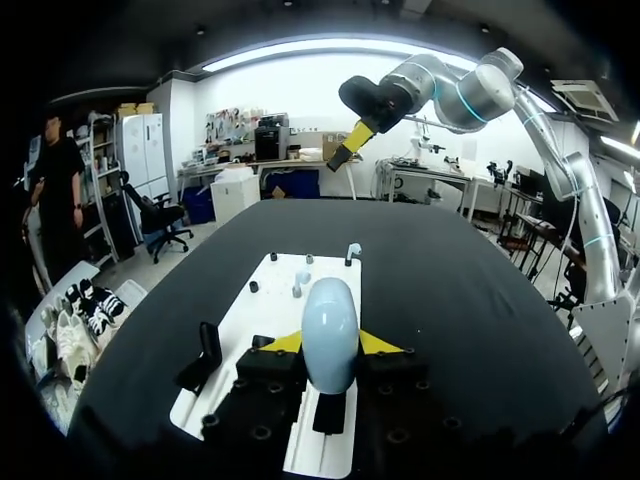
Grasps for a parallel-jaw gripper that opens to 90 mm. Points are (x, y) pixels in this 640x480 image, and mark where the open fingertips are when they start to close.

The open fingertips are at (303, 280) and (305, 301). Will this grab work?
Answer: Yes

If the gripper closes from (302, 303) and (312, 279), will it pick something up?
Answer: Yes

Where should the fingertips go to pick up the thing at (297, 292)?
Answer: [[283, 292], [319, 287]]

